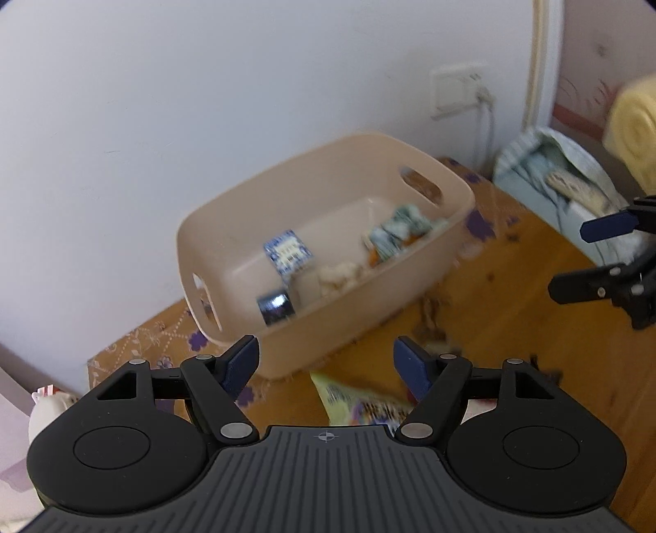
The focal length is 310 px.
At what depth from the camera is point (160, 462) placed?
46 millimetres

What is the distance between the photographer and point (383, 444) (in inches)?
2.25

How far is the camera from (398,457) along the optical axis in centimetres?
5.3

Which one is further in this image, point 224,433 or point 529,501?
point 224,433

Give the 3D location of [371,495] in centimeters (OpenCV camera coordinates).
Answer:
(0.7, 3.9, 4.3)

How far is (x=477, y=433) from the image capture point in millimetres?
57

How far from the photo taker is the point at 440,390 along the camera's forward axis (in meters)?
0.078

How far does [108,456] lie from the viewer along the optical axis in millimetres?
42

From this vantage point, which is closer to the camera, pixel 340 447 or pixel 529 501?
pixel 529 501

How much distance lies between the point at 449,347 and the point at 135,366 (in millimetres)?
304

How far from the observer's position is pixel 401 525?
3.6cm

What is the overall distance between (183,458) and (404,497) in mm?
44

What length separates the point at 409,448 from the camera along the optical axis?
5.5cm

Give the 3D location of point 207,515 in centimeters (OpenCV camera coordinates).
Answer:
(-2.1, 4.0, 3.6)

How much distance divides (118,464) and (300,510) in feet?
0.126

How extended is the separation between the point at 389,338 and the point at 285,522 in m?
0.316

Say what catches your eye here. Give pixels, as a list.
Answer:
- wooden desk (513, 327)
